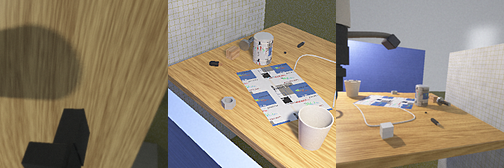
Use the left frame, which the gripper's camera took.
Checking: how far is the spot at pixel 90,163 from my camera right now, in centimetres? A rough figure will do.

Roughly 44 centimetres from the viewpoint.

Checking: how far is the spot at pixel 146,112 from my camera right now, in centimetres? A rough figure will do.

Roughly 34 centimetres from the viewpoint.

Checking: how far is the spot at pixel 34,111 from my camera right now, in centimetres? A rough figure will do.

Roughly 38 centimetres from the viewpoint.

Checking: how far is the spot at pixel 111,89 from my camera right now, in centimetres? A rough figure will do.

Roughly 32 centimetres from the viewpoint.

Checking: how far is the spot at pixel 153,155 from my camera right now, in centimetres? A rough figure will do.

Roughly 151 centimetres from the viewpoint.

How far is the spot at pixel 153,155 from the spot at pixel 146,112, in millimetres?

Straight line: 1287 millimetres.

